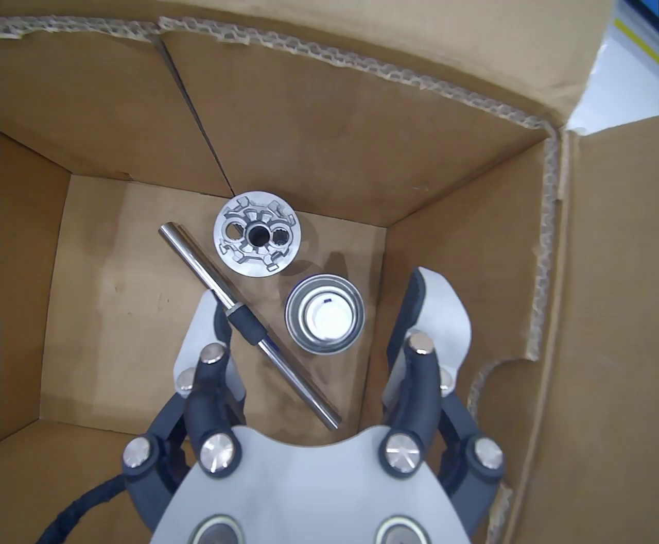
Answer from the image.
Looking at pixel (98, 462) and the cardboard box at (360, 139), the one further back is pixel (98, 462).
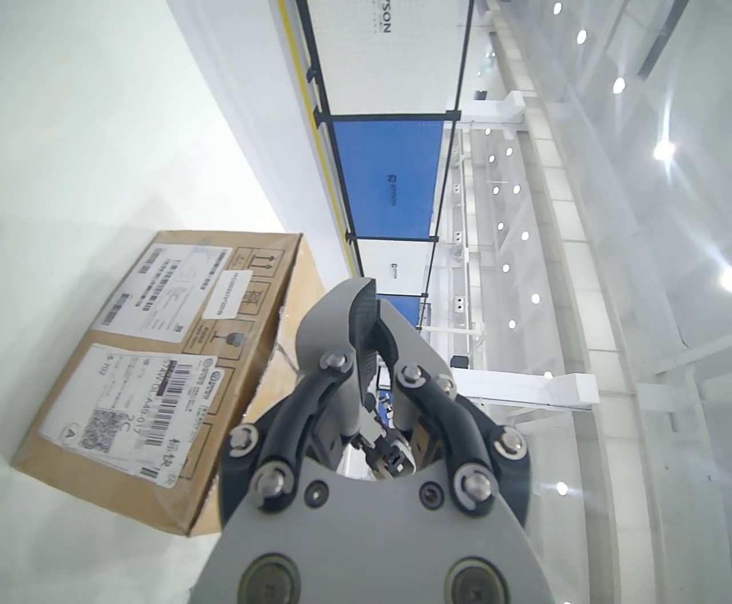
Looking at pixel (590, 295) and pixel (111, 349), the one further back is pixel (590, 295).
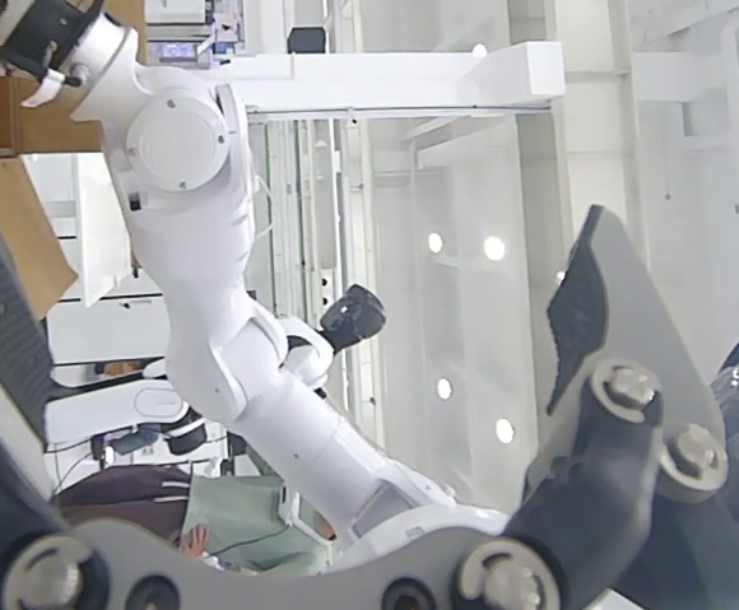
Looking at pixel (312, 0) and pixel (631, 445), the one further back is pixel (312, 0).
